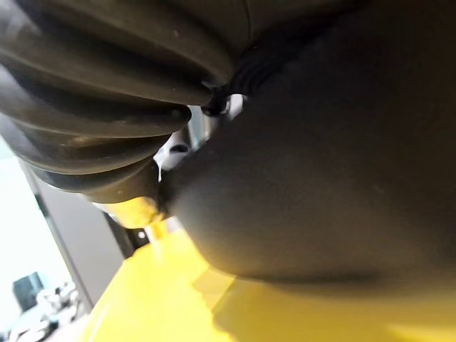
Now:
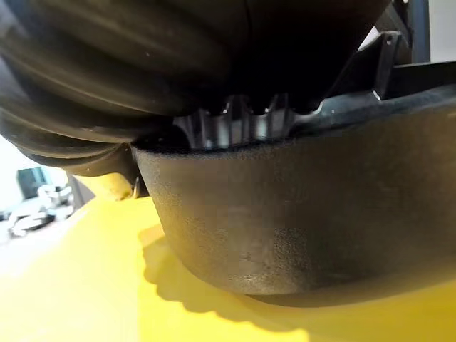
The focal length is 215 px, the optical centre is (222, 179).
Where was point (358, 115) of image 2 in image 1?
on the gripper
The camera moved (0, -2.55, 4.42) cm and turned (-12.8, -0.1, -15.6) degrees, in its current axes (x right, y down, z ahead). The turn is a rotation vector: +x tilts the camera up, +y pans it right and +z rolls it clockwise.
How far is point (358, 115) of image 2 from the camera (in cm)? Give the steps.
In image 1: it moves with the camera, so can't triangulate
Estimated depth ≈ 5.5 cm
